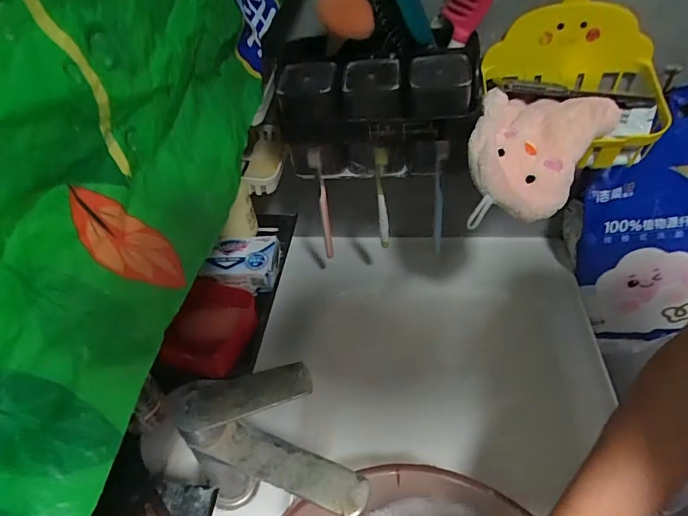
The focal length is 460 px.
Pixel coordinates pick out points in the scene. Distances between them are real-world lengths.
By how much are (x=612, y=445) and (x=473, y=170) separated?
28.1cm

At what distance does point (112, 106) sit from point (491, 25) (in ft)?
1.727

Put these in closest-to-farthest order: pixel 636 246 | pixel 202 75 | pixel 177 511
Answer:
pixel 202 75
pixel 177 511
pixel 636 246

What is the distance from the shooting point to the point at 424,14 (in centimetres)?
68.4

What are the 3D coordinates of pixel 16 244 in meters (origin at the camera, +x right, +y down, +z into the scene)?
(-0.091, -0.004, 0.126)

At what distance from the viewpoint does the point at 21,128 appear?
0.401 ft

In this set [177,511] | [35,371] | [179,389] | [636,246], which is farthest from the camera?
[636,246]

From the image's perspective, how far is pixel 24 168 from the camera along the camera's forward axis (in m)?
0.125

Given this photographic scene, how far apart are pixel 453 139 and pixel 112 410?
0.458m

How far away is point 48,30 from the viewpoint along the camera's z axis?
0.133 metres

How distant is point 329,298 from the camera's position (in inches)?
27.85

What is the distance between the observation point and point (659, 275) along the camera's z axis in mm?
650

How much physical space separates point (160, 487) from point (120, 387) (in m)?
0.275

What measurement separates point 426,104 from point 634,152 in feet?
0.999

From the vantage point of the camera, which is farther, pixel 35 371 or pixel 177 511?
pixel 177 511

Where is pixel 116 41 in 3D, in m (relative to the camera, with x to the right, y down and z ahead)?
(-0.078, -0.074, 0.157)

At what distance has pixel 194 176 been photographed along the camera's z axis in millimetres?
204

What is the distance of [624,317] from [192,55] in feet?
2.400

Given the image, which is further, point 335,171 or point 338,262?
point 338,262

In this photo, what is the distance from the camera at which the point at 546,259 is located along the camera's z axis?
2.224 ft

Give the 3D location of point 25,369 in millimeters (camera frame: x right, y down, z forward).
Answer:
(-88, 31, 125)

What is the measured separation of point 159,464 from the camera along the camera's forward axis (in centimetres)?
48.4

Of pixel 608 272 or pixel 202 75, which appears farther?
pixel 608 272
